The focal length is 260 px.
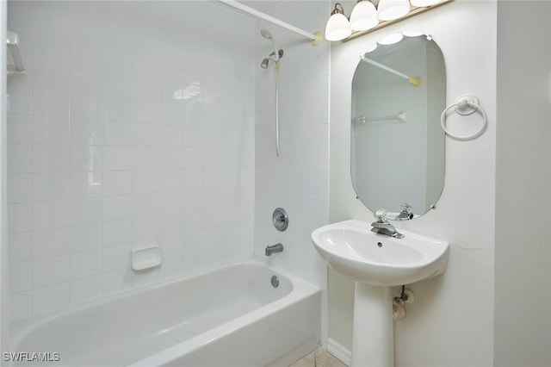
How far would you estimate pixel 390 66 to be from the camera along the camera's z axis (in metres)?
1.35

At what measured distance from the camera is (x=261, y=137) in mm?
2164

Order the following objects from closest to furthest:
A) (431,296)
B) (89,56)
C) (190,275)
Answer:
(431,296) → (89,56) → (190,275)

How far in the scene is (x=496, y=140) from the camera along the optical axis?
101 cm

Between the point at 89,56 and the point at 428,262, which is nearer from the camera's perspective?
the point at 428,262

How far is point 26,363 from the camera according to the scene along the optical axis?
127cm

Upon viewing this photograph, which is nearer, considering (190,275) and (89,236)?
(89,236)

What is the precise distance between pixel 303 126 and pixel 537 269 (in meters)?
1.42

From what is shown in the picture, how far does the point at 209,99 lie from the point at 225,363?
5.51ft

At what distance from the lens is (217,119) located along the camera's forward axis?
2031 mm

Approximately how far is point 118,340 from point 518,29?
2.57m

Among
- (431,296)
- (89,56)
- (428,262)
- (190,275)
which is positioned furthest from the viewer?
(190,275)

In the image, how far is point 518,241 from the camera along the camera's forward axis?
1.14m

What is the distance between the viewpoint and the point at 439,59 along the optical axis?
3.81ft

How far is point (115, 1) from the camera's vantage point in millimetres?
1591

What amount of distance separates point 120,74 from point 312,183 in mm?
1384

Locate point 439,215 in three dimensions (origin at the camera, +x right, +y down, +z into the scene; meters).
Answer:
(0.73, 0.14, 1.18)

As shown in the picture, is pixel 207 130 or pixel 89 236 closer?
pixel 89 236

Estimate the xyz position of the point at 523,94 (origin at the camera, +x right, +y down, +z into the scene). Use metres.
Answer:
(1.08, -0.39, 1.14)

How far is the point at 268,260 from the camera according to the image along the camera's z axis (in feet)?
6.97

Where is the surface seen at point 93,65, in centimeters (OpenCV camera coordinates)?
(-106, -68, 153)

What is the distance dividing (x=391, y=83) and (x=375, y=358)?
1323mm

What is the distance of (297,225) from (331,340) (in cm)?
76
